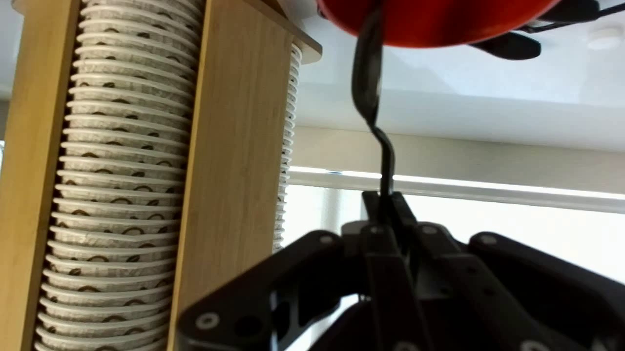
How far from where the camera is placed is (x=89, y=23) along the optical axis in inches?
9.67

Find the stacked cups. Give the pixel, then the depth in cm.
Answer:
[122, 160], 23.8 cm

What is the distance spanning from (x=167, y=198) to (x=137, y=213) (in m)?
0.022

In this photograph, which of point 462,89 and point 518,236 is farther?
point 518,236

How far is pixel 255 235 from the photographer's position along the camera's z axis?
12.18 inches

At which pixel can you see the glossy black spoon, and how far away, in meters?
(367, 87), 0.147 meters

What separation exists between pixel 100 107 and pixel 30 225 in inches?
3.67

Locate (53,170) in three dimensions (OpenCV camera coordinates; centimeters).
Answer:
(-17.6, -0.4, 24.2)

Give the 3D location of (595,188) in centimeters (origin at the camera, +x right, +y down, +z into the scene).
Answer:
(73.7, 3.2, 94.1)

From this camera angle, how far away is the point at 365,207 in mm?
153

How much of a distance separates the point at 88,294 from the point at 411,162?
2.842 ft

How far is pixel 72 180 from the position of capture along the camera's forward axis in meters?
0.237

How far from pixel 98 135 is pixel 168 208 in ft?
0.216

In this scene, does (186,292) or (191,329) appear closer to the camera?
(191,329)

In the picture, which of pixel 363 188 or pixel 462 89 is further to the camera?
pixel 363 188

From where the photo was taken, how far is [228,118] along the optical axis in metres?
0.282

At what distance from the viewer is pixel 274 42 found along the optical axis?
0.323 metres

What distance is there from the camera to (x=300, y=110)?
82.6 centimetres

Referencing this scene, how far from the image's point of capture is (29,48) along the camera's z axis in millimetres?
285
